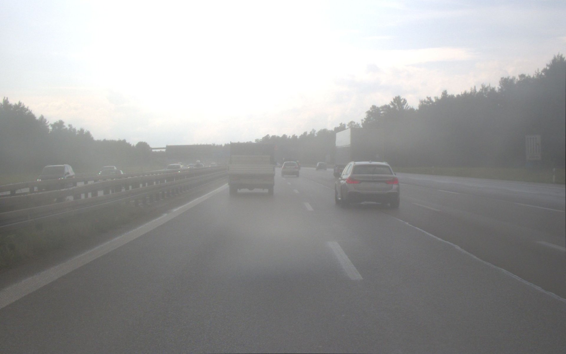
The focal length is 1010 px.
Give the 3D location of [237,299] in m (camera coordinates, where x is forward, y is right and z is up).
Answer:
(10.82, -0.47, -1.34)

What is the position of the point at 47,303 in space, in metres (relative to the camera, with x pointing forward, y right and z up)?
(10.74, -2.49, -1.37)

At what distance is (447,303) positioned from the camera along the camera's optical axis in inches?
420

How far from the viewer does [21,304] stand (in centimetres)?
1043

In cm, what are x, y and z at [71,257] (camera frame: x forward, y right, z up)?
(1544, -320, -128)

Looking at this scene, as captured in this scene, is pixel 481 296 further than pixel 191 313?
Yes

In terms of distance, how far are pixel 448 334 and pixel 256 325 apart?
1739 millimetres

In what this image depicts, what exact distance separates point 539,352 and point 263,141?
3729 cm

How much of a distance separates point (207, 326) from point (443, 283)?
14.0 ft

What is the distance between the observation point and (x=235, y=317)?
9792 mm

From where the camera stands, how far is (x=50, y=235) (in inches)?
660

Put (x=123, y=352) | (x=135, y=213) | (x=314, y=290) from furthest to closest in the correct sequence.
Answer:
(x=135, y=213) → (x=314, y=290) → (x=123, y=352)

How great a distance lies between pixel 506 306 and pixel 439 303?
710 millimetres

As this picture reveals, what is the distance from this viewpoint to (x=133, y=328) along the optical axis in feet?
29.1

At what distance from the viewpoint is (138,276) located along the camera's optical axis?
13.0 metres

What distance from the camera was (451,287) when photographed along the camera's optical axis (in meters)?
12.2

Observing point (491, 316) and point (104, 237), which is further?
point (104, 237)

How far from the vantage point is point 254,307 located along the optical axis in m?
10.0

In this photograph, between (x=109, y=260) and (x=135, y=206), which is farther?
(x=135, y=206)

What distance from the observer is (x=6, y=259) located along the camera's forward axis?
13.9 metres

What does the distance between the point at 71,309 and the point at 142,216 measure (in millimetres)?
15606

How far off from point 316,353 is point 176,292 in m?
3.87

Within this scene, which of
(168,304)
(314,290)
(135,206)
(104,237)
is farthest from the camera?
(135,206)
